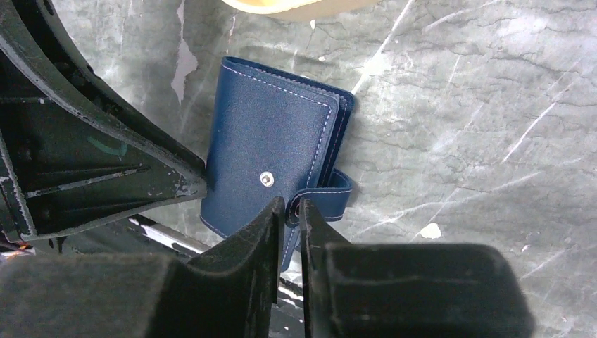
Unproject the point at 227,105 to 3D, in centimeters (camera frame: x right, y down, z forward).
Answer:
(-4.2, -3.4, 16.7)

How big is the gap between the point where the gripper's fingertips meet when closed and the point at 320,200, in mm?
16

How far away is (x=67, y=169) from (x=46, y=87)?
0.041m

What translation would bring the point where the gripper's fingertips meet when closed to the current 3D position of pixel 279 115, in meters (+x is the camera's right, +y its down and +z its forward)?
(-0.007, -0.045, 0.005)

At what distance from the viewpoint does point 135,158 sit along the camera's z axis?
6.00 inches

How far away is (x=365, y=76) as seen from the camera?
6.06 inches

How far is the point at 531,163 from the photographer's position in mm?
138

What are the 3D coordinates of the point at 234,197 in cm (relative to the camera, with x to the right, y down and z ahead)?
(-4.1, 1.8, 18.0)

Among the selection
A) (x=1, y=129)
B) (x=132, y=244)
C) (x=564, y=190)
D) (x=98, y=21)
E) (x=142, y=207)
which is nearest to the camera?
(x=1, y=129)

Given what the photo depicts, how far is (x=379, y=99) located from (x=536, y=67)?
0.217 feet

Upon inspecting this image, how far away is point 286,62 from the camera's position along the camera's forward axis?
0.167 m

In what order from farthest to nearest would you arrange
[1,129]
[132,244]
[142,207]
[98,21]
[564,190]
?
[132,244] > [98,21] > [142,207] > [564,190] > [1,129]

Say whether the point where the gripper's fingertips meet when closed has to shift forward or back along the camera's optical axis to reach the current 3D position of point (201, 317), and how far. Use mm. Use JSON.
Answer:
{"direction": "back", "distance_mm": 107}

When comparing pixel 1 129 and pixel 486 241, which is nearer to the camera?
pixel 1 129

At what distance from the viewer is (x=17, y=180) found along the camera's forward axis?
4.81 inches

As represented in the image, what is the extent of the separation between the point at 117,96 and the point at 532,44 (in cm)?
20.0

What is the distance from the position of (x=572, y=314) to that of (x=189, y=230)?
23.9 centimetres

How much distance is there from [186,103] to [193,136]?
0.071 feet

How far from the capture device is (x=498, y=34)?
129 millimetres

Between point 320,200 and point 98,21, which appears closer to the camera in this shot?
point 320,200

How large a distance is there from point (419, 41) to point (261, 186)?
0.107 meters

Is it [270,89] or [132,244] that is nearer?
[270,89]

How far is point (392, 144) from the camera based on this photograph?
15.9 centimetres

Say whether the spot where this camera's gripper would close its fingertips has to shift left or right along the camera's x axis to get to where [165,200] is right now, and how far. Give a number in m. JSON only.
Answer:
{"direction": "left", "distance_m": 0.071}

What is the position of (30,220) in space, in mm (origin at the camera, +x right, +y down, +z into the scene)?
(-118, 23, 130)

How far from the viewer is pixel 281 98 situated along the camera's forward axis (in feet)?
0.498

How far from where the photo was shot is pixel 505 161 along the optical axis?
5.57 inches
